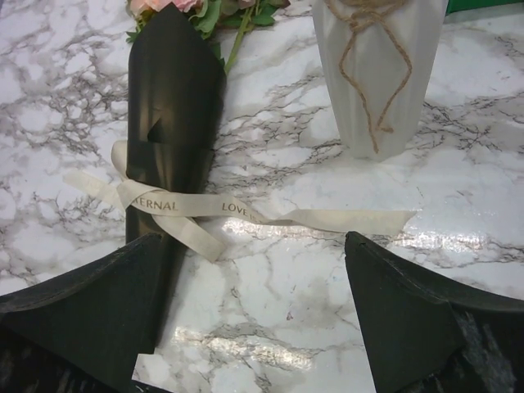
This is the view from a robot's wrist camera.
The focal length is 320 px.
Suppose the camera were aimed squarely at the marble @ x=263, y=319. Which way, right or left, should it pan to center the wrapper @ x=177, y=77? left
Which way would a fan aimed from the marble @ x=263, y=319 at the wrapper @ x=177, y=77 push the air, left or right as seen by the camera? left
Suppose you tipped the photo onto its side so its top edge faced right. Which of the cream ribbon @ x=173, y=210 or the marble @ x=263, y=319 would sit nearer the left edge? the marble
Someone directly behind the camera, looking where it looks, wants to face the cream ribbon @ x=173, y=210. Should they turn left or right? left
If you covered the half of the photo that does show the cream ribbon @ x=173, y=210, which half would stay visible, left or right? right
